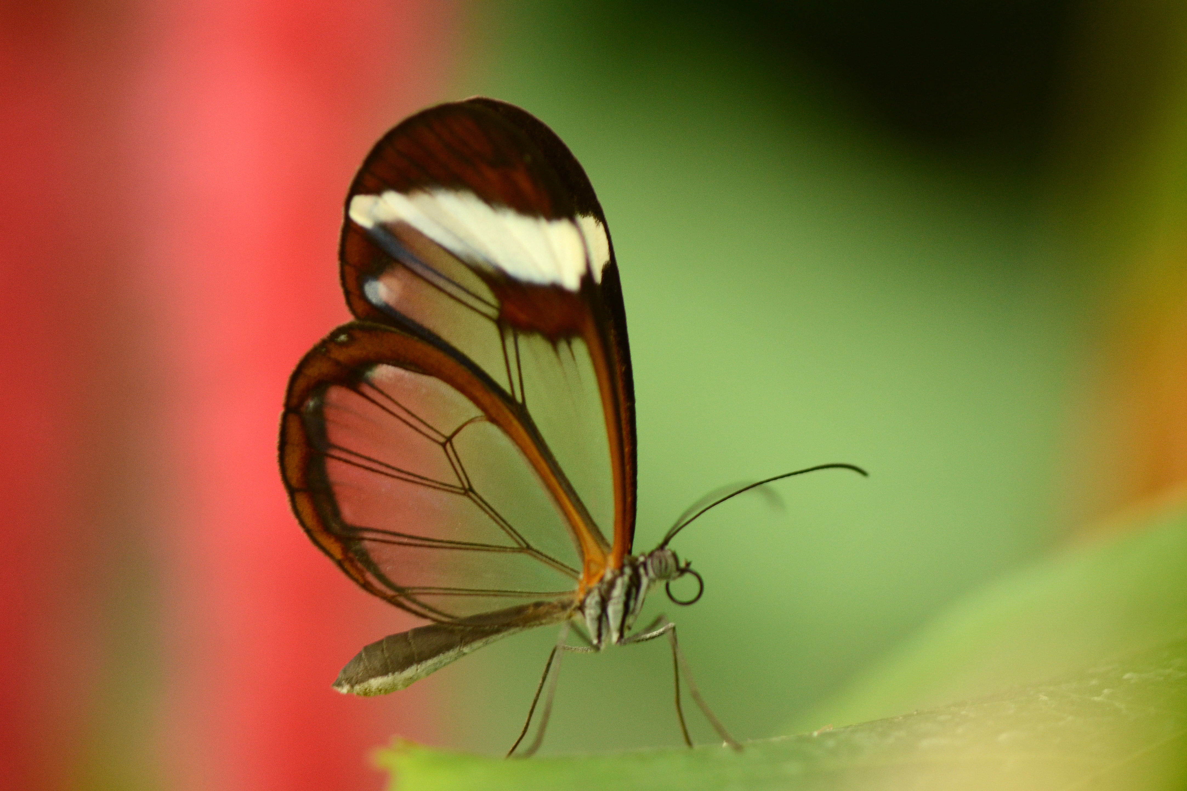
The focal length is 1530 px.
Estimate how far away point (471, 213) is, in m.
0.091
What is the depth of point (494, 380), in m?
0.093
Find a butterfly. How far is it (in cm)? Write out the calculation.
Location: (479, 406)
Opposite edges: (445, 107), (516, 747)
Span in the image = sqrt((516 - 445)^2 + (747 - 107)^2) = 644 px
Actual span ≈ 3.9 cm
Distance from the camera = focal length * actual span / span in the image = 1530 * 3.9 / 644 = 9.3 cm
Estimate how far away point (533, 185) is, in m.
0.088
